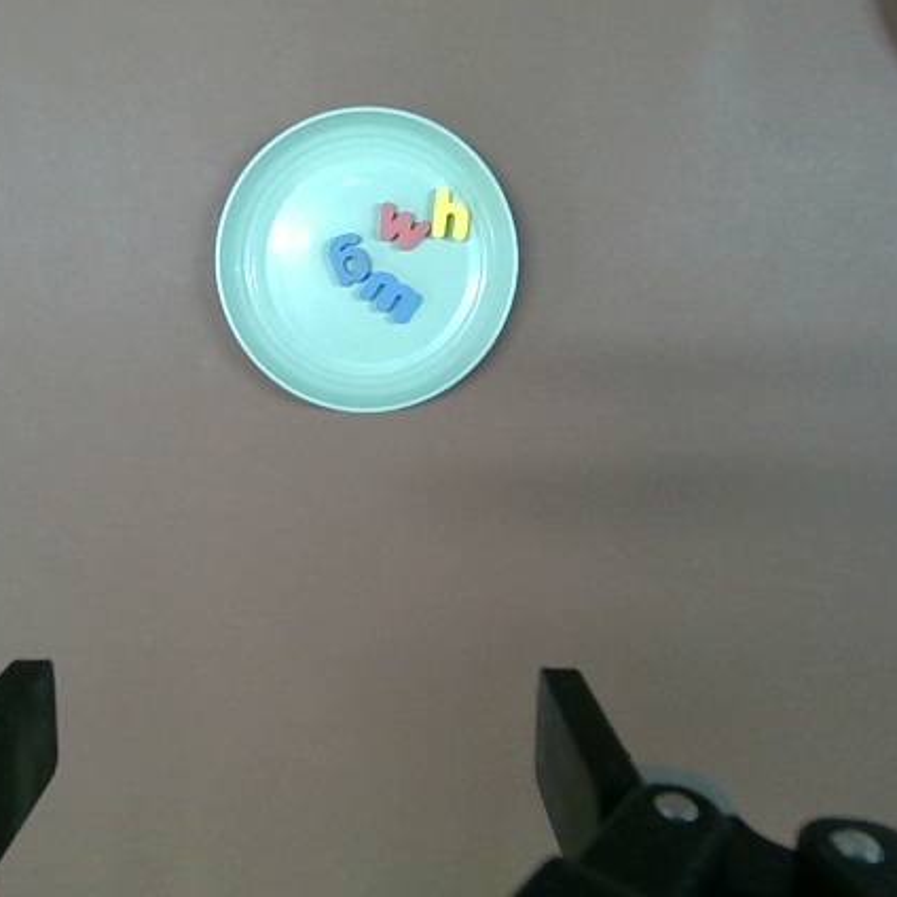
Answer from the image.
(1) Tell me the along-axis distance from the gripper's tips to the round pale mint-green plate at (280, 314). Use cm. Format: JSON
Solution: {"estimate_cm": 41.3}
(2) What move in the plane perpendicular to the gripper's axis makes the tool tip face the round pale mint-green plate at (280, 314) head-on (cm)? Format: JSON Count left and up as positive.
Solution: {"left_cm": 3.8, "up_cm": 8.5}
